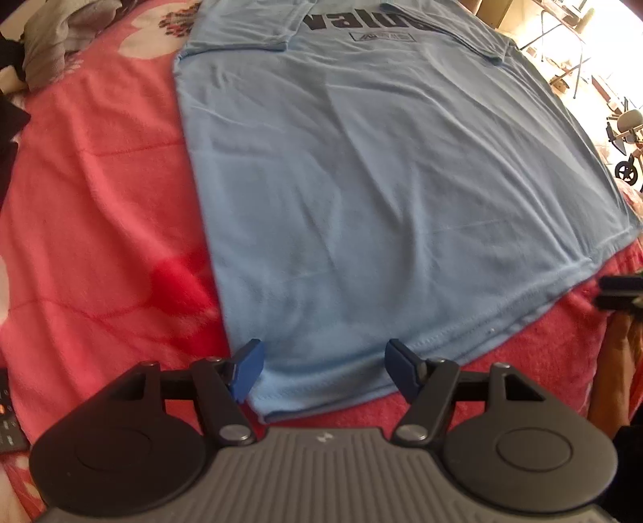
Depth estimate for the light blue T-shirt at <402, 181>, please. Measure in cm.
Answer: 19.7 centimetres
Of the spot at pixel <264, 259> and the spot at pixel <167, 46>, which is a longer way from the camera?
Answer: the spot at pixel <167, 46>
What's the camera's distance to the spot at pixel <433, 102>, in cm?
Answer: 22.6 centimetres
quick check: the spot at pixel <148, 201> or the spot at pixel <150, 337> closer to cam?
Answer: the spot at pixel <150, 337>
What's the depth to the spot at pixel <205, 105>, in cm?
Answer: 20.7 centimetres
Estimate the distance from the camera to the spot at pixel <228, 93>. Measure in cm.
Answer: 21.3 centimetres
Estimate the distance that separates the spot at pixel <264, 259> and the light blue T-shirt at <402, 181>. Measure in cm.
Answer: 10.8 centimetres
